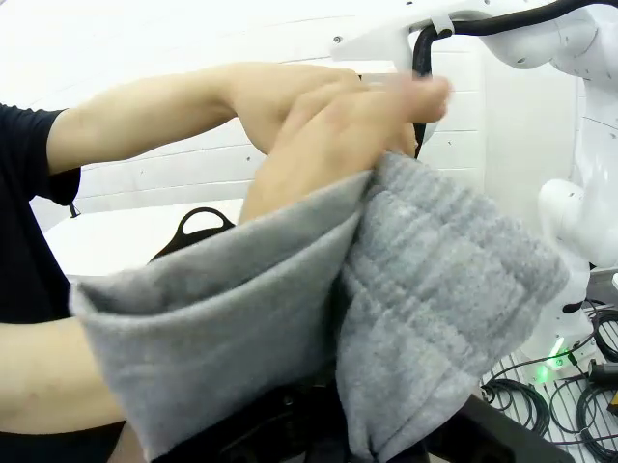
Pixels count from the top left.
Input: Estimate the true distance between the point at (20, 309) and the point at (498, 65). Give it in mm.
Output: 2009 mm
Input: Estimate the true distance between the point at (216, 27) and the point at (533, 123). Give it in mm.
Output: 1776 mm
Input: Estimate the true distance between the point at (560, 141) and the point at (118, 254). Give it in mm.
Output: 2195 mm
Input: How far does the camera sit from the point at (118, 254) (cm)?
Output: 108.5 cm
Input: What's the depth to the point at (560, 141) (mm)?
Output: 1538 mm
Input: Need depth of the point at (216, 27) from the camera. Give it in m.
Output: 1.594 m
